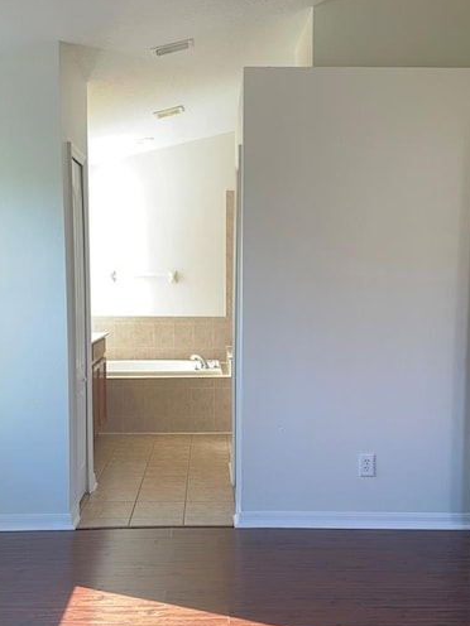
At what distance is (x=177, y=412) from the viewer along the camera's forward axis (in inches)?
252

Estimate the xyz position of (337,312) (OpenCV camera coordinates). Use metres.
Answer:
(0.57, 0.00, 3.99)

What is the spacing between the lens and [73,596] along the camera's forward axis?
314 cm

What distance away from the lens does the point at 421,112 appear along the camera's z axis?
13.0ft

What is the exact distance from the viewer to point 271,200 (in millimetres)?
3956

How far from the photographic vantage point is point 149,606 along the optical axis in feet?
10.0

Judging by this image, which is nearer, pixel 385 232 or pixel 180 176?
pixel 385 232

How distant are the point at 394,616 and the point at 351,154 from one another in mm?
2367

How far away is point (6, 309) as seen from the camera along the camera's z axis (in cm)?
385

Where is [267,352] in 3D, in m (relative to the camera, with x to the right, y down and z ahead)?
(0.18, 0.23, 3.99)

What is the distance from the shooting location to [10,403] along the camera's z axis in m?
3.87

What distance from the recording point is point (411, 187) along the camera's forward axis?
13.0ft

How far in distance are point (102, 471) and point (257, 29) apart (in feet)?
10.4

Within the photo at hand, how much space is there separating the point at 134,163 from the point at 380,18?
363 centimetres

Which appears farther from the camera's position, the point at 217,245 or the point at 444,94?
the point at 217,245

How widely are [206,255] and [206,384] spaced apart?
59.9 inches

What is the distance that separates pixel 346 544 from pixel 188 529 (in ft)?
2.91

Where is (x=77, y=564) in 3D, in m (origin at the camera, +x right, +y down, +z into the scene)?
(-0.79, 1.27, 3.49)

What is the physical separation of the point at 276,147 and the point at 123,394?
10.4 ft

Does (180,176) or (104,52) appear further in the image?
(180,176)

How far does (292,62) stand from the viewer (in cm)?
531
